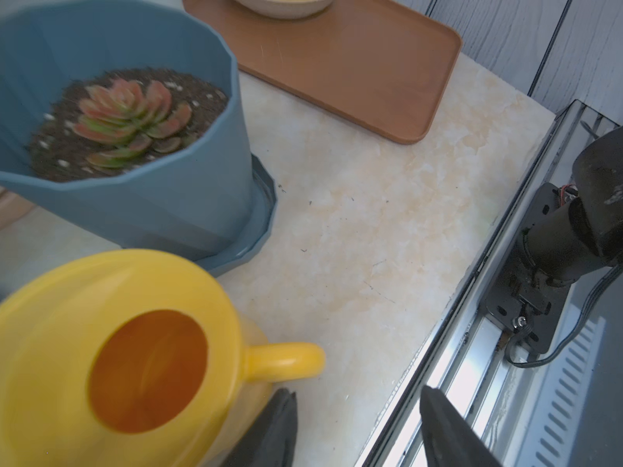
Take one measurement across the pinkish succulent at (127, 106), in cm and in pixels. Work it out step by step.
True span: about 4.8 cm
Edges: (119, 78), (142, 153)
Apparent span = sqrt((142 - 119)^2 + (153 - 78)^2) = 78 px
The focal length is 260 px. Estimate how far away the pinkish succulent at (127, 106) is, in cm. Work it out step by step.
Depth = focal length * true span / apparent span = 260 * 4.8 / 78 = 16.0 cm
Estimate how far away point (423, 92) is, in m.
0.371
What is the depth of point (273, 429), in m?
0.070
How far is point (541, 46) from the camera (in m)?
0.413
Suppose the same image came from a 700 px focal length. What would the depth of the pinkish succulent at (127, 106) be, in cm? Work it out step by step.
Depth = focal length * true span / apparent span = 700 * 4.8 / 78 = 43.1 cm
